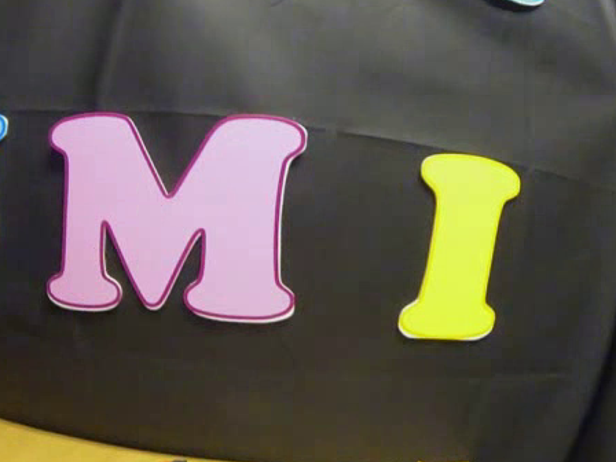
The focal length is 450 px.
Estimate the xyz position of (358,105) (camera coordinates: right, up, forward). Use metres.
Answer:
(0.068, 0.195, 0.572)

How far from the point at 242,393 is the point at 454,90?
1.937ft

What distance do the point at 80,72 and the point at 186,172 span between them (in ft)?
0.788

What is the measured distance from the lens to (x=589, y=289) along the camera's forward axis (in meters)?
0.636

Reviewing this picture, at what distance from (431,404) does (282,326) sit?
11.15 inches

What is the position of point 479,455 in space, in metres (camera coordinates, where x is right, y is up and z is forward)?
(0.312, -0.446, 0.643)

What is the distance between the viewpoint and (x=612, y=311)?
2.124 ft

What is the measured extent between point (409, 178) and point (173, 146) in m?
0.317

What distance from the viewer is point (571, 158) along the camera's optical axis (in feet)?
2.026

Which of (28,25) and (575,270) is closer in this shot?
(28,25)

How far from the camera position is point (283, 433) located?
60.7 centimetres

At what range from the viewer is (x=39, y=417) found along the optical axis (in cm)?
57.9

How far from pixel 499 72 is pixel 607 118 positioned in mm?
240

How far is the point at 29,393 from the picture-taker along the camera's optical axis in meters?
0.569

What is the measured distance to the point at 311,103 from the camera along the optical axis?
22.23 inches

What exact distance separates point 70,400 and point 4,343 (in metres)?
0.151

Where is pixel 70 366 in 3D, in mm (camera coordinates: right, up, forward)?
(-360, -225, 564)

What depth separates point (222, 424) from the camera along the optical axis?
59.7cm

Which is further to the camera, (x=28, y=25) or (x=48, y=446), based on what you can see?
(x=48, y=446)

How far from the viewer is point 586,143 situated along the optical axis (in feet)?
2.037
